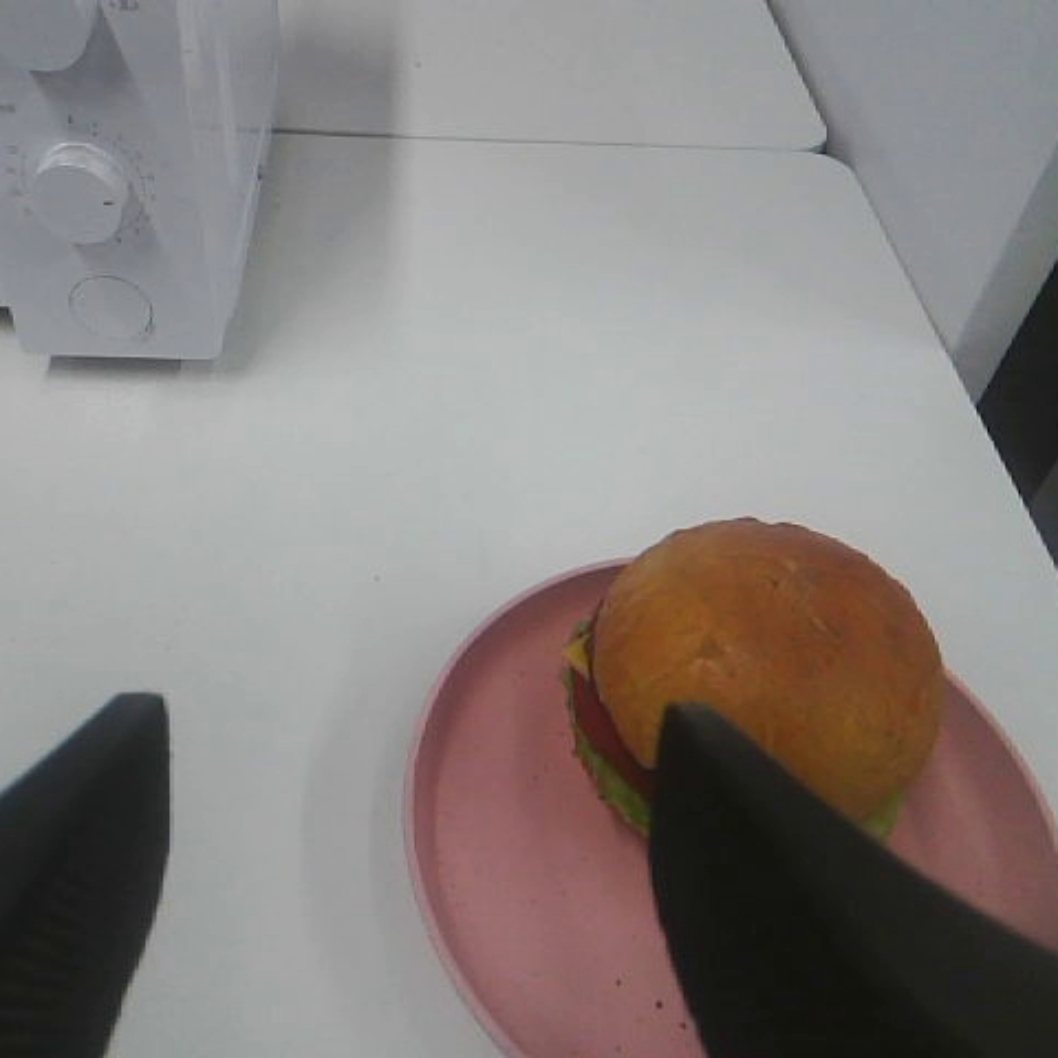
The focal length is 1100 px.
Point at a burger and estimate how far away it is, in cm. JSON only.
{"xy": [763, 664], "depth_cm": 29.0}
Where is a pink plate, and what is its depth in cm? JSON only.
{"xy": [499, 871], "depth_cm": 33.9}
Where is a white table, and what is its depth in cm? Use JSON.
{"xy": [444, 422], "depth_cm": 49.7}
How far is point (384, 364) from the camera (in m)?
0.524
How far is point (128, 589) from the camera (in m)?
0.429
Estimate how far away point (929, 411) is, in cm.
50.7
